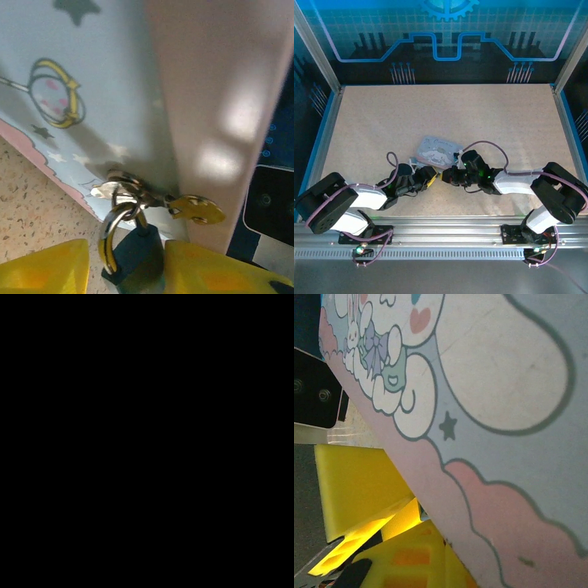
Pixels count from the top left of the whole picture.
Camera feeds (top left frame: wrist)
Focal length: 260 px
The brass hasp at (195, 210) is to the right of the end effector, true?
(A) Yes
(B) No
A

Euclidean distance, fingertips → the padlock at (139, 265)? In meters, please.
0.011 m.

